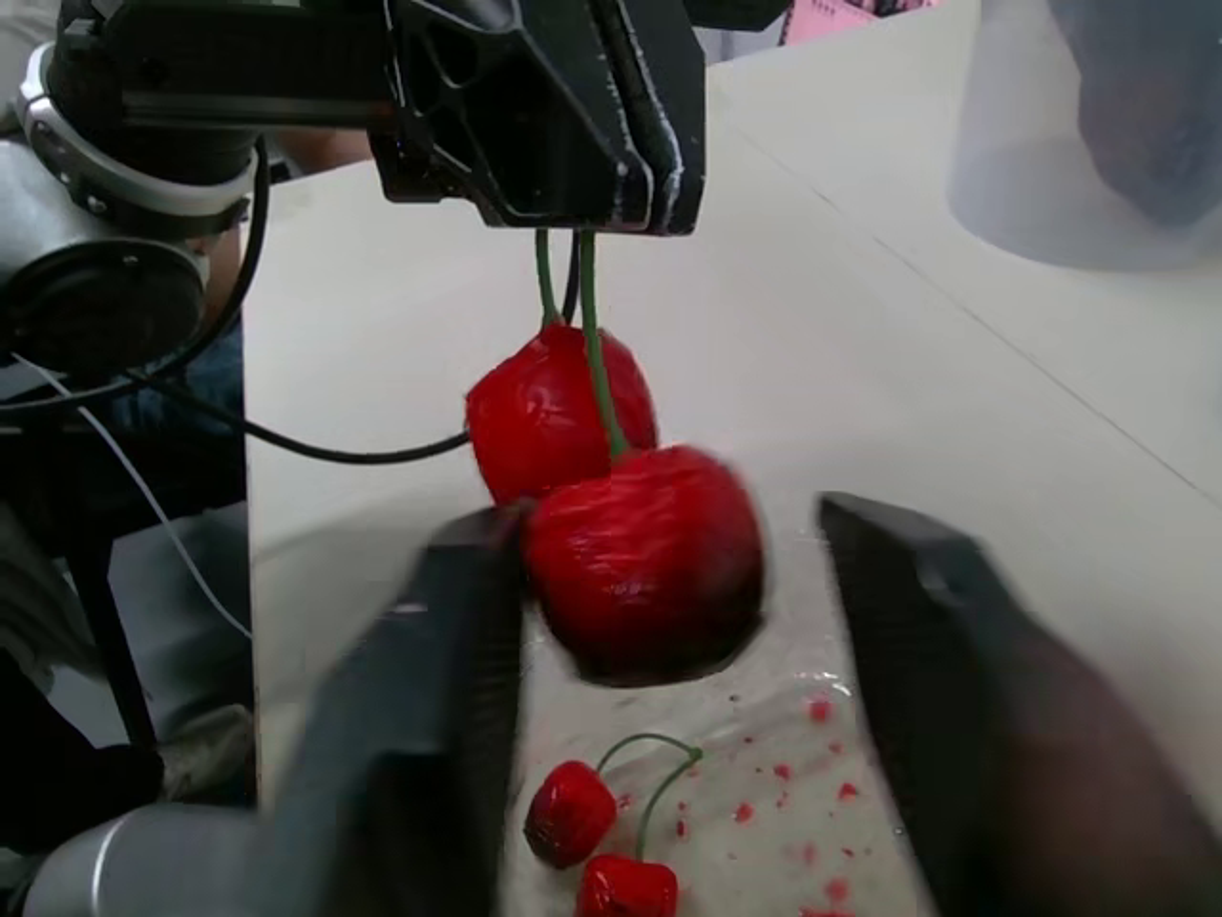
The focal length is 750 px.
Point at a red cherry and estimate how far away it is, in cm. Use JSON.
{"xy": [646, 553], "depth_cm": 7.9}
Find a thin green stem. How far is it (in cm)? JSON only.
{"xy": [694, 753], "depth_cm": 25.9}
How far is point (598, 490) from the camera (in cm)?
8.4
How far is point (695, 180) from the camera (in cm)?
6.4
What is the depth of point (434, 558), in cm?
7.5
